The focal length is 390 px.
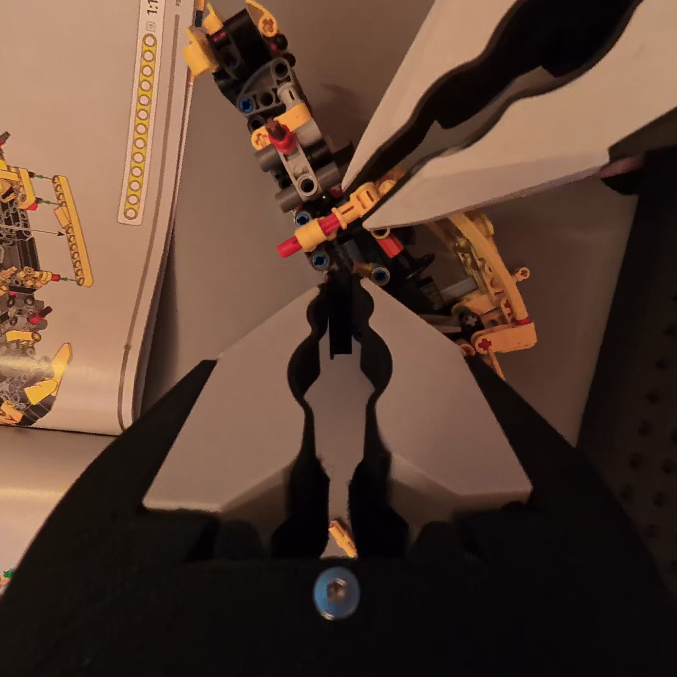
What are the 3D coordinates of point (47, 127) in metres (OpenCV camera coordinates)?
(-0.161, -0.118, 0.216)

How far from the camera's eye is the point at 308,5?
0.221 m

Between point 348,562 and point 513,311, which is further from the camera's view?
point 513,311

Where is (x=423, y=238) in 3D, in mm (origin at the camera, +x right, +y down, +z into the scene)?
(50, -58, 221)

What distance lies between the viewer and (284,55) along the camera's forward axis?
144 mm

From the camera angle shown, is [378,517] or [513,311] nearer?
[513,311]

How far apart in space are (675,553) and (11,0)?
1.690 feet

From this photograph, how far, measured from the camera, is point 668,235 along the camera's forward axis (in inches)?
9.28

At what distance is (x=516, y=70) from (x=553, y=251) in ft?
0.505

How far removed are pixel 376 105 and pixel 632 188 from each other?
0.177 m

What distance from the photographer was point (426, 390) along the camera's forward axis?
0.086m

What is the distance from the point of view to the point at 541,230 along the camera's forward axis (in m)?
0.248

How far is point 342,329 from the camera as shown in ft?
0.478

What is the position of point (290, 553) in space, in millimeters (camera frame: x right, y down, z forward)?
(-30, 133, 254)

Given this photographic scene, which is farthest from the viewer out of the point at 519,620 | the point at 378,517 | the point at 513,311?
the point at 378,517

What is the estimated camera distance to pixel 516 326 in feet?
0.483

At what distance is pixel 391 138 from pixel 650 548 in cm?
30.8

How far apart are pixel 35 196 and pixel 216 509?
23.8 cm

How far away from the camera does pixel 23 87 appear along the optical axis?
213 millimetres

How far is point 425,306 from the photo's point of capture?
0.504ft

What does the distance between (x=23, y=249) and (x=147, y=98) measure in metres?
0.108

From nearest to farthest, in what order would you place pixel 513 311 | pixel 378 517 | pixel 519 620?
pixel 519 620
pixel 513 311
pixel 378 517
